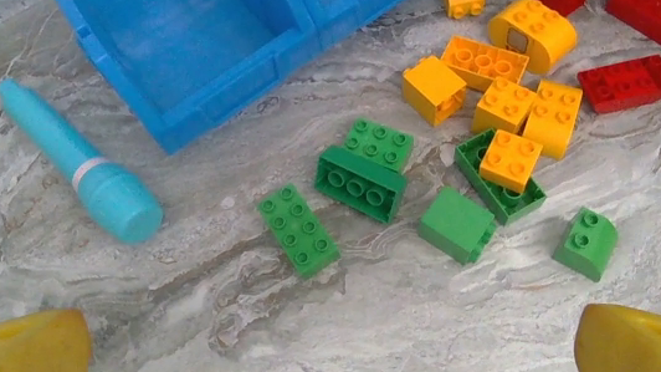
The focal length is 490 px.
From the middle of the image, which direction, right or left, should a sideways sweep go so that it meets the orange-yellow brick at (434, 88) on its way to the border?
right
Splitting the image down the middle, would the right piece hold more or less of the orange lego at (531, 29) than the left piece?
more
